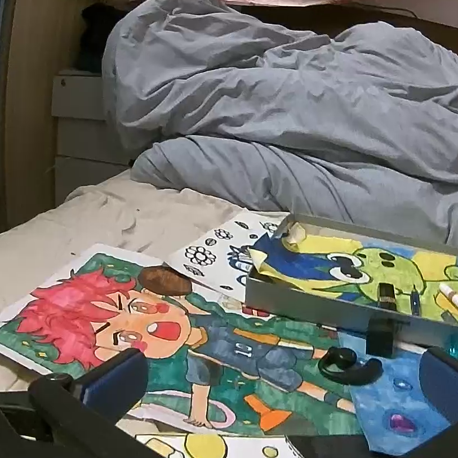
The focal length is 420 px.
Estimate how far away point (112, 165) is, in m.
1.14
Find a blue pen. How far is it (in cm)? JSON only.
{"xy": [414, 302], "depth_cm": 48.9}
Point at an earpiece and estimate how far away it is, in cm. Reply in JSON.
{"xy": [347, 367], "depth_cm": 37.8}
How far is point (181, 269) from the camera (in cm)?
49.0
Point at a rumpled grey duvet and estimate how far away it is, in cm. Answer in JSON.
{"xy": [364, 133], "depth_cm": 69.2}
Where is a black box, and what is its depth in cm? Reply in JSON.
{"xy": [381, 336], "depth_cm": 39.7}
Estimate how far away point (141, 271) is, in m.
0.48
